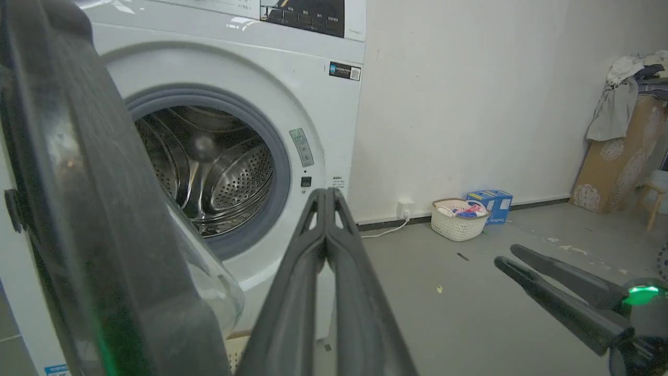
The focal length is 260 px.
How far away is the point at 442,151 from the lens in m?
1.36

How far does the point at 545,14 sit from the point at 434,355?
1.72 meters

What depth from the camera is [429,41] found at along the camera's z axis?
110.3cm

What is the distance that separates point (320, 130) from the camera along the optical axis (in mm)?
497

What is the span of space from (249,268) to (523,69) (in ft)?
5.53

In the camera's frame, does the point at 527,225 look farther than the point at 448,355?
Yes

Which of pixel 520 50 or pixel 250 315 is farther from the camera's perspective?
pixel 520 50

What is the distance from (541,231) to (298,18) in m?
1.80

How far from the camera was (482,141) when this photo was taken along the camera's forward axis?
4.721ft

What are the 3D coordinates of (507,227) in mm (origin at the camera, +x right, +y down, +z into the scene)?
(1067, 279, 1514)

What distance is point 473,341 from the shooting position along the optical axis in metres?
0.76

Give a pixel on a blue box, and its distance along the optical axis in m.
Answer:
[493,201], 1.479 m

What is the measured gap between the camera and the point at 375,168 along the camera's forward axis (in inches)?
49.24

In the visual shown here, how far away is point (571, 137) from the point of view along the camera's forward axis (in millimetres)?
1736

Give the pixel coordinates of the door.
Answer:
(88, 209)

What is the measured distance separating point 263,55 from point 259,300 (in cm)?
48.4

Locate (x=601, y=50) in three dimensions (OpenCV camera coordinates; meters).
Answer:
(1.788, -0.863, 1.547)

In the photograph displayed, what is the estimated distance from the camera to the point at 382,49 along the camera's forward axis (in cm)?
104.2

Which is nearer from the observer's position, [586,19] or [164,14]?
[164,14]
